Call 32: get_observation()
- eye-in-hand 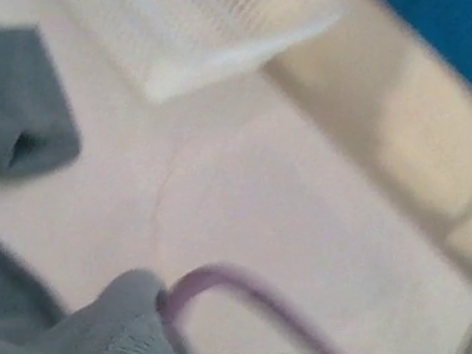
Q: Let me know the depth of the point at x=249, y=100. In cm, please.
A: About 65.9 cm
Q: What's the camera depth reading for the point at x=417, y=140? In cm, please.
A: About 69.9 cm
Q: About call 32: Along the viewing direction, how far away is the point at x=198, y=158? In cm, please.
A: About 56.8 cm
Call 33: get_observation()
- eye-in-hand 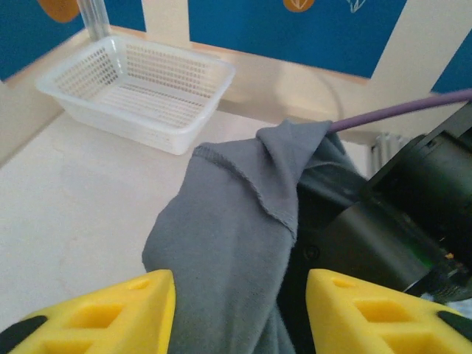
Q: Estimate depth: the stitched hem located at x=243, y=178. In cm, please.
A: About 12.9 cm
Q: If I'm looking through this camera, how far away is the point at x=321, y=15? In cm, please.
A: About 55.6 cm
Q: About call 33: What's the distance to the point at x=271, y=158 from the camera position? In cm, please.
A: About 13.7 cm
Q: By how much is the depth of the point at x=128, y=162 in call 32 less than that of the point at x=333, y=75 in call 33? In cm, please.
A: 11.4 cm
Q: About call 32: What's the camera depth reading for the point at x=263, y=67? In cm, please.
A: About 72.1 cm
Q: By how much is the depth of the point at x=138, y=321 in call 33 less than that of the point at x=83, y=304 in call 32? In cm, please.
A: 35.7 cm
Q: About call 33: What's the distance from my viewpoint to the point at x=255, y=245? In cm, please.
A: About 11.5 cm
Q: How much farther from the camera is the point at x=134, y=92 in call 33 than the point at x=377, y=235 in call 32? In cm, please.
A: 9.7 cm
